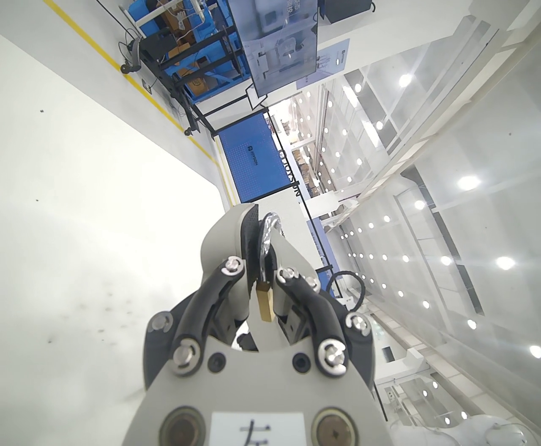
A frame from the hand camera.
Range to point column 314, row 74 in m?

approximately 2.98 metres

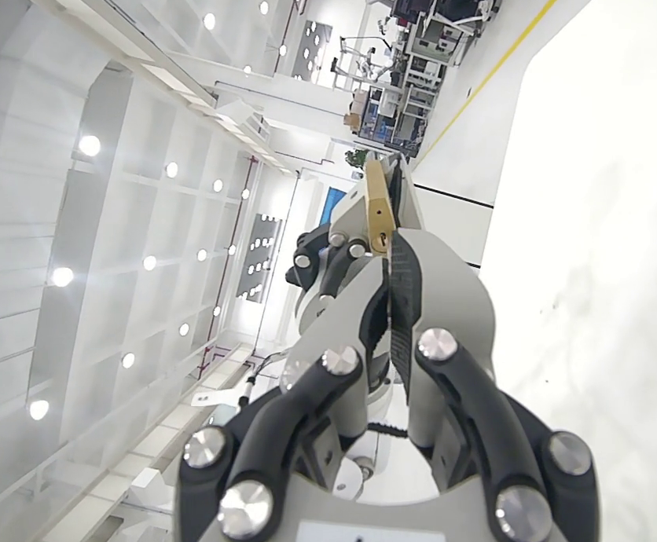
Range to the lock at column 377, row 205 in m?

approximately 0.16 metres

